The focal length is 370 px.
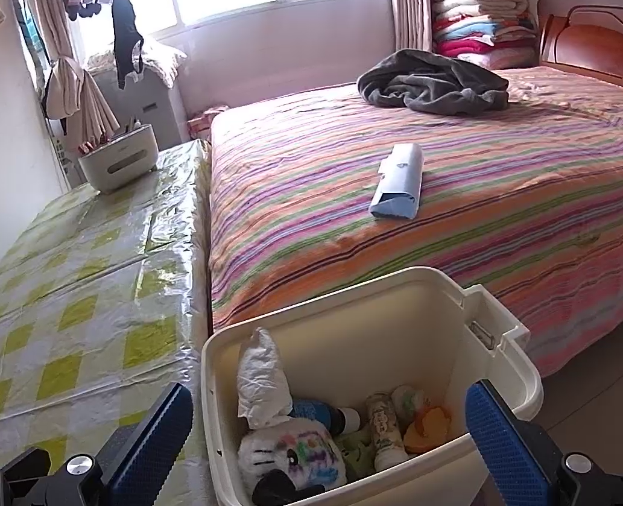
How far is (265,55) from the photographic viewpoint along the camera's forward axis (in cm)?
249.1

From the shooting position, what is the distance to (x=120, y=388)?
0.27 meters

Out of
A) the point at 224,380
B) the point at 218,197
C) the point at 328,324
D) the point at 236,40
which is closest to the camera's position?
the point at 224,380

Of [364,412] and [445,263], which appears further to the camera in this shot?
[445,263]

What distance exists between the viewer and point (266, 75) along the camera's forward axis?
2565 millimetres

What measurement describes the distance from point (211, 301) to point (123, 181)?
23.67 inches

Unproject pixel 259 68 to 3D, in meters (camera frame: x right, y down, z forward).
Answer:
(-0.400, -1.389, 2.525)

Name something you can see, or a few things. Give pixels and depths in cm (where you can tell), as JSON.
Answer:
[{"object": "cream trash bin", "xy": [452, 317], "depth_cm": 29.1}, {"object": "bed", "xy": [506, 208], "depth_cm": 40.9}, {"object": "dark grey blanket", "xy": [436, 82], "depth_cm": 81.5}, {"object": "blue label", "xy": [325, 415]}, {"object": "pale printed bottle", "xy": [385, 429], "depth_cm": 31.5}, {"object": "crumpled white tissue wad", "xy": [262, 377], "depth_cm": 25.5}]

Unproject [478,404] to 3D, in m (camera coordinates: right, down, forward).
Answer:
(0.049, 0.044, 0.095)

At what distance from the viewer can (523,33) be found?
1.89 metres

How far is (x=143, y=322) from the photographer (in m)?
0.34

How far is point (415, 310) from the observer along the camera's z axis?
315 mm

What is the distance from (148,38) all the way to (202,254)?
1996 millimetres

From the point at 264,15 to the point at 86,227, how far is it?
2407 mm

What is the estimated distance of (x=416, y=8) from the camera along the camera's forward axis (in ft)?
7.53

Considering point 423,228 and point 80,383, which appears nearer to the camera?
point 80,383

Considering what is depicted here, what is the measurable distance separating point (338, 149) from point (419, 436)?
19.47 inches

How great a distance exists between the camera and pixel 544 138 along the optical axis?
58.9 centimetres
